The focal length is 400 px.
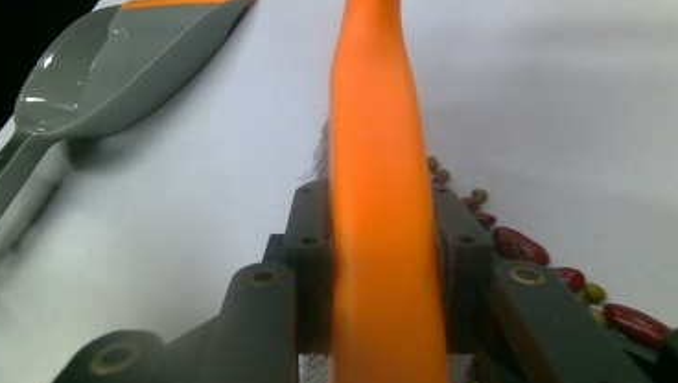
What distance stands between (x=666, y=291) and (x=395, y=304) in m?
0.076

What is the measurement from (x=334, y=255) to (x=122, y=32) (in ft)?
1.150

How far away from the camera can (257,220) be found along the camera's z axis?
175mm

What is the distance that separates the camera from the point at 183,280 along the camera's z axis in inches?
7.09

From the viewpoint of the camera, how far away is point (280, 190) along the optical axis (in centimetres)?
17.6

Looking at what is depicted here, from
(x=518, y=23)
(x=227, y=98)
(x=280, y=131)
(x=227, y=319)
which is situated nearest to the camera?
(x=227, y=319)

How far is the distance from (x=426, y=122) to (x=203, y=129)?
0.130 meters

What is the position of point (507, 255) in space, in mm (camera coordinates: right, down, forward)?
(50, 19, 119)

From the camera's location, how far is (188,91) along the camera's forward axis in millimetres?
249

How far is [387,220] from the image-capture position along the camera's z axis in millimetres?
78

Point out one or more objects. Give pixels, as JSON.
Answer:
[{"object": "brush", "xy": [378, 197]}]

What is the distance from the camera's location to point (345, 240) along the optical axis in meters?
0.079

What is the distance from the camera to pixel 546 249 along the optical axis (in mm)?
117

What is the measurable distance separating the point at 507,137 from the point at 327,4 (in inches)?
5.31

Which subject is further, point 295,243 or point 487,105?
point 487,105

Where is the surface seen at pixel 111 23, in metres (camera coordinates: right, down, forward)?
(-0.202, -0.149, 0.348)

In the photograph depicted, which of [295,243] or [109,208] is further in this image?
[109,208]

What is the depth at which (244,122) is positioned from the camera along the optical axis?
20.9 centimetres
